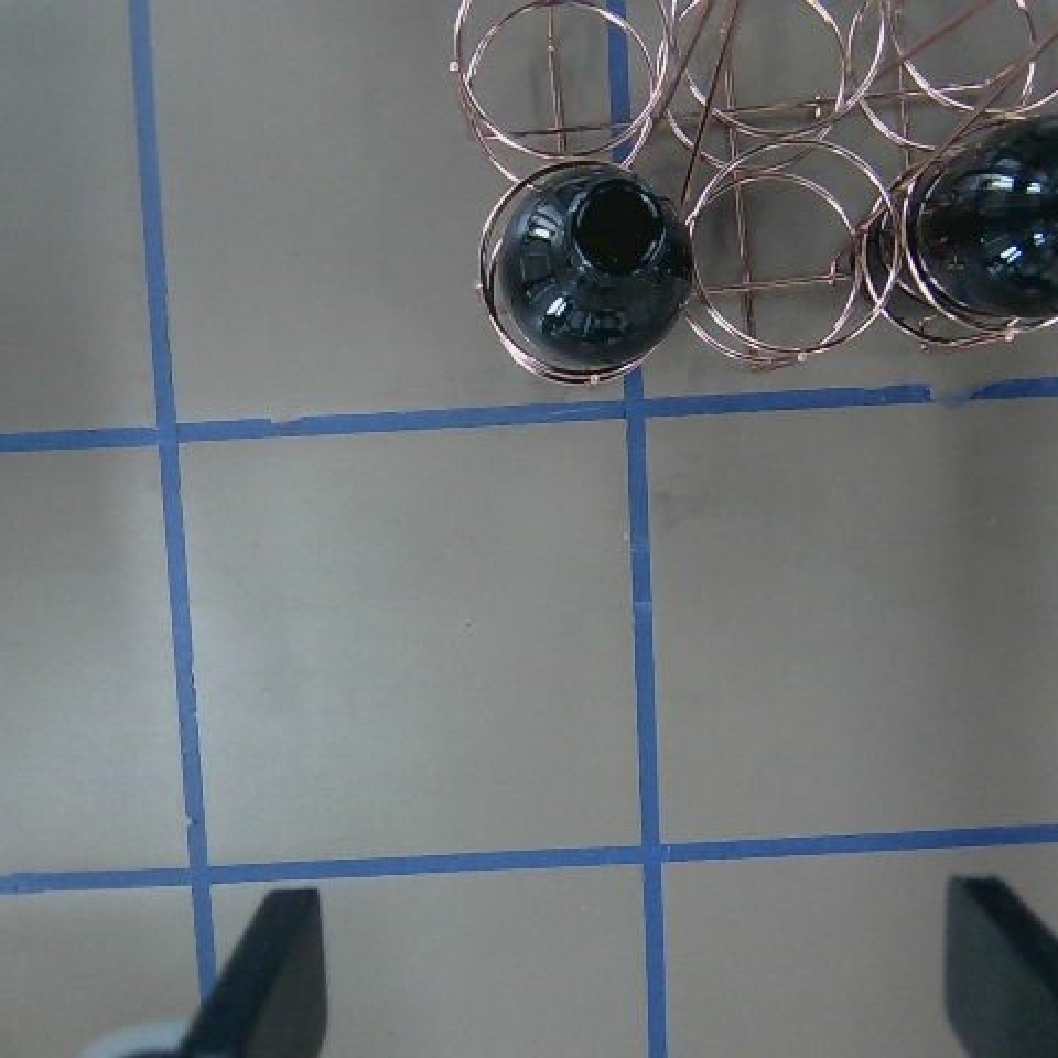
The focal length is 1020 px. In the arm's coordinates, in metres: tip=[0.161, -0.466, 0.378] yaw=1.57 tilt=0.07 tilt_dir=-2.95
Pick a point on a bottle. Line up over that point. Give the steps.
Bottle: pixel (1039, 214)
Going straight down, the gripper lands at: (586, 620)
Offset right in the image ~ 0.155 m
Offset up in the image ~ 0.159 m
Image right, in the arm's axes = (cos(yaw), sin(yaw)) = (cos(1.57), sin(1.57)) = (0.001, 1.000)
Image up, in the arm's axes = (-sin(yaw), cos(yaw)) = (-1.000, 0.001)
Move = offset right * image right + offset up * image up = 0.155 * (0.001, 1.000) + 0.159 * (-1.000, 0.001) = (-0.159, 0.155) m
New position = tip + move = (0.161, -0.466) + (-0.159, 0.155) = (0.002, -0.311) m
Distance to move = sqrt((-0.159)**2 + 0.155**2) = 0.222 m
Lined up to begin with (within 0.02 m)? 0.222 >= 0.02, so no
